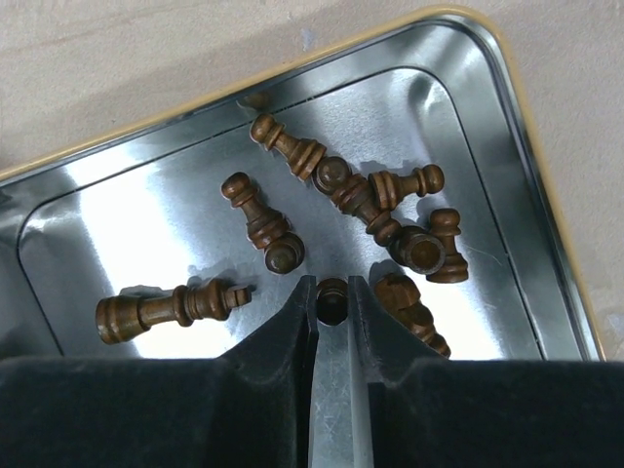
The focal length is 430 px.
What is the depth value of pixel (315, 55)?
Answer: 0.116 m.
camera to pixel (103, 351) distance pls
Answer: 0.174 m.
Let me know the depth of pixel (143, 113).
Answer: 0.171 m.
